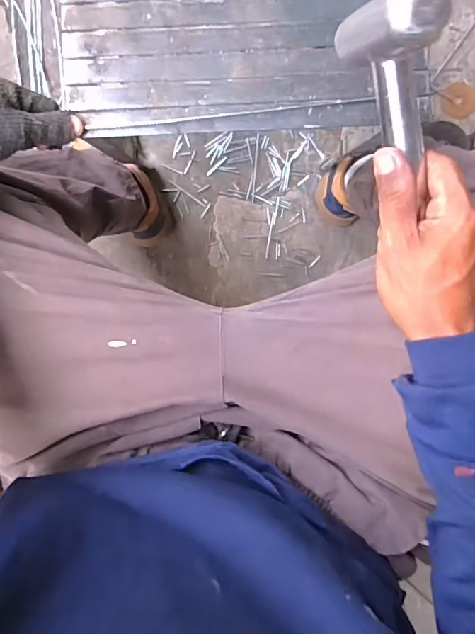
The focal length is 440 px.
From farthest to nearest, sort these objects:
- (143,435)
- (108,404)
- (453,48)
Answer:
1. (453,48)
2. (143,435)
3. (108,404)

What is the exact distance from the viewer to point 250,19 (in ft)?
1.257

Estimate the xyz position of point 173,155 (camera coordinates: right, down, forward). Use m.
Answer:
(-0.118, -0.298, 0.772)

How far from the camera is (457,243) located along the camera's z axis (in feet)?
0.909

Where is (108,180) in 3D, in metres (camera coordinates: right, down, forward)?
(-0.191, -0.202, 0.623)

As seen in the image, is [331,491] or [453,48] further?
[453,48]

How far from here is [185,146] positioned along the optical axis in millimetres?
767

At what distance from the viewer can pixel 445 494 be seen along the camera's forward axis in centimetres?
31.2

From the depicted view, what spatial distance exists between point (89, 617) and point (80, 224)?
1.440 ft

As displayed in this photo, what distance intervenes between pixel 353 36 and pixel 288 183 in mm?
492

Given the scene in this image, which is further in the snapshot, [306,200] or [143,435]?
[306,200]

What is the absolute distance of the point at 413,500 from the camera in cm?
38.2

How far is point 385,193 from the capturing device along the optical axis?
292 millimetres

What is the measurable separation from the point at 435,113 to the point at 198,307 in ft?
2.120

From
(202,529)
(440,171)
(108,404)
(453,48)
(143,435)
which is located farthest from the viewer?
(453,48)

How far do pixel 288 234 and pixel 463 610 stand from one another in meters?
0.594

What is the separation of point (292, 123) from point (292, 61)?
0.190 ft

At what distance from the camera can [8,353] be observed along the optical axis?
0.369m

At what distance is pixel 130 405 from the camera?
1.222 feet

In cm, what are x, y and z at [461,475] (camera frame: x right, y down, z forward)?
(13.5, 9.3, 30.0)

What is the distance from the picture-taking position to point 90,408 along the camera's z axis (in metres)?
0.374

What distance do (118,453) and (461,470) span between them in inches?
10.53

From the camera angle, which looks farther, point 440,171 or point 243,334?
point 243,334
